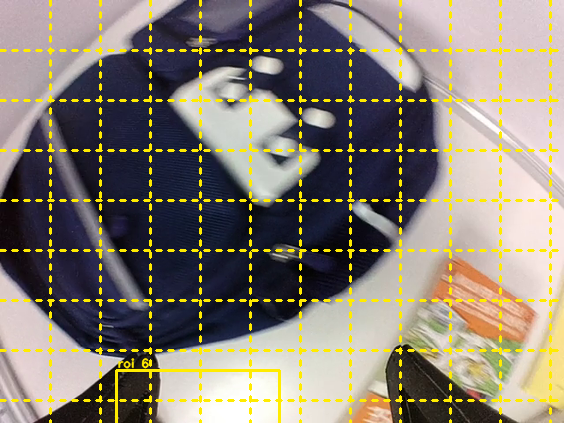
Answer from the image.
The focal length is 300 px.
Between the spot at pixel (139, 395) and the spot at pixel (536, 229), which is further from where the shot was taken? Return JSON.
{"result": "spot at pixel (536, 229)"}
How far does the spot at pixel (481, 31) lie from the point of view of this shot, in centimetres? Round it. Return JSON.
{"result_cm": 24}
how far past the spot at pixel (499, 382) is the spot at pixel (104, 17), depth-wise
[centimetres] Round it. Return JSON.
{"result_cm": 26}
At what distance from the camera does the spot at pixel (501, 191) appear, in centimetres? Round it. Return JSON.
{"result_cm": 28}
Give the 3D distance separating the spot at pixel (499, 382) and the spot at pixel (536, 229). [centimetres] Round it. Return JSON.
{"result_cm": 18}
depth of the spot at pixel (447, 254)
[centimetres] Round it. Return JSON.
{"result_cm": 27}
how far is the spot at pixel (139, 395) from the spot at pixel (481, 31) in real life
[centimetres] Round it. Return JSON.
{"result_cm": 40}
